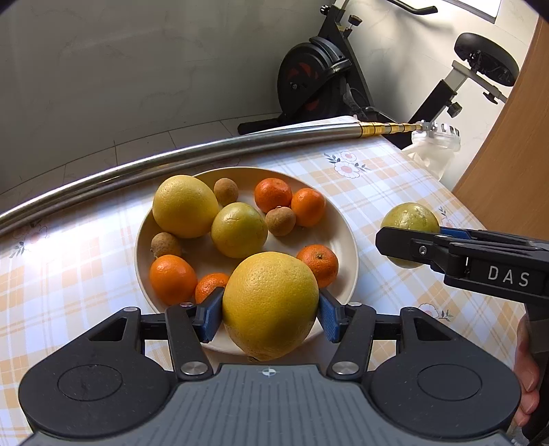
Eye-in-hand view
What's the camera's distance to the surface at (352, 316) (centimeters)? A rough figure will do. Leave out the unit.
10

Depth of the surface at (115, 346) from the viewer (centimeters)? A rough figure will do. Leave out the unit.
6

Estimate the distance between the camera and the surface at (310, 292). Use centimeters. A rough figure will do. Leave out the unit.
12

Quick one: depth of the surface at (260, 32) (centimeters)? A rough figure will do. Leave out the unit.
101

